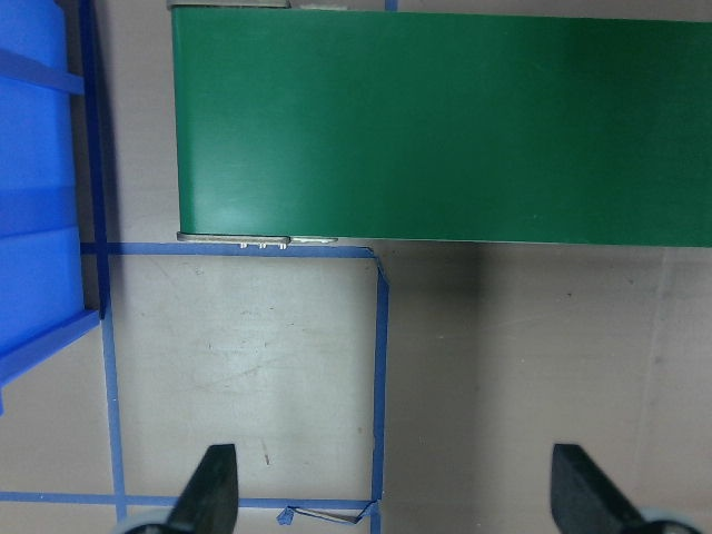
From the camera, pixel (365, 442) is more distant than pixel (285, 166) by 11.4cm.
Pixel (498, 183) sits 36.0cm from the camera.
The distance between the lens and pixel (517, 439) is 47.2cm.
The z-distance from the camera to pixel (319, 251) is 44.0cm.
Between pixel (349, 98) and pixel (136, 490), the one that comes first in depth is pixel (349, 98).
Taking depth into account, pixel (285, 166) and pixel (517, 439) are 32.2cm apart.
